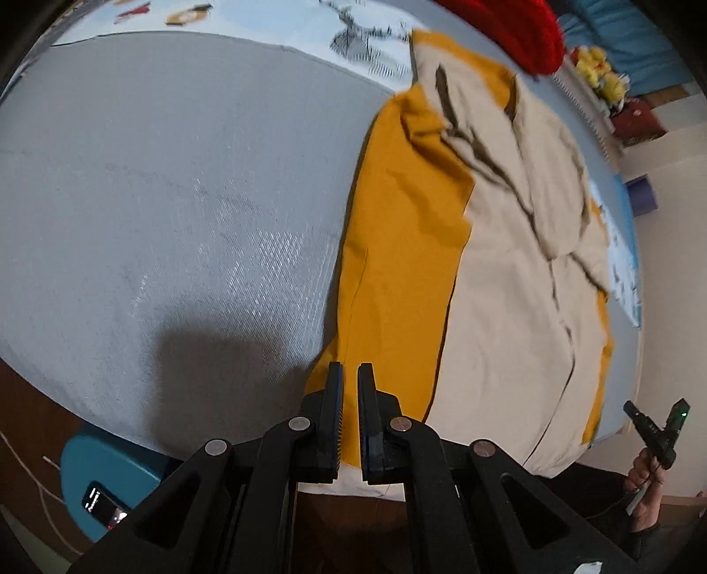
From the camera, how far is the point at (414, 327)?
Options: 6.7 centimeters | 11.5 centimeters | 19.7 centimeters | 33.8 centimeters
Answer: 19.7 centimeters
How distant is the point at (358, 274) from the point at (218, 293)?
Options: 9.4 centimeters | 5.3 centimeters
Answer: 9.4 centimeters
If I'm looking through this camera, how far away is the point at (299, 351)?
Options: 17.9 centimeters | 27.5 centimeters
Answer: 17.9 centimeters
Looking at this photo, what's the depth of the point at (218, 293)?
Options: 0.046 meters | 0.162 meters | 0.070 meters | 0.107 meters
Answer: 0.162 meters
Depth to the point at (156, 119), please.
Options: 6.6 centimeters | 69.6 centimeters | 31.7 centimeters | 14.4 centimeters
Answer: 14.4 centimeters
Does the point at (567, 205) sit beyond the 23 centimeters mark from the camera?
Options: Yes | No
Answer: Yes
